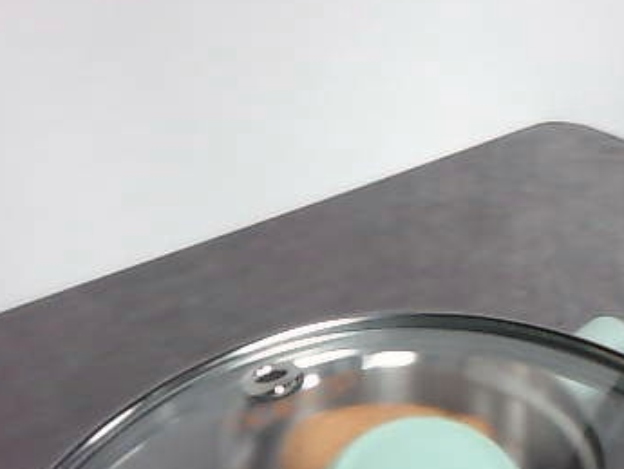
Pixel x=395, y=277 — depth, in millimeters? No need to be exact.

696 mm

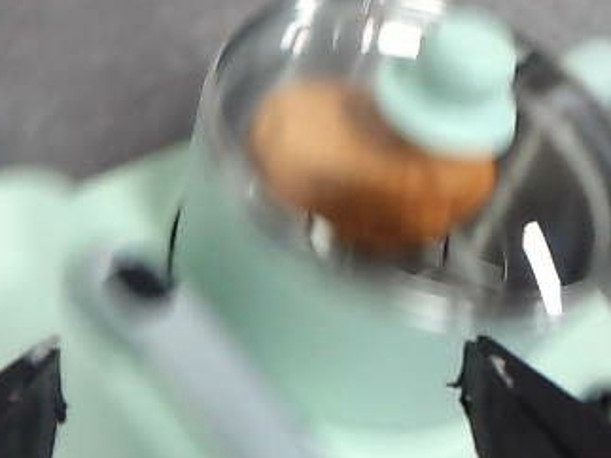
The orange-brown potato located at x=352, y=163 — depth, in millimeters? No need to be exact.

303 mm

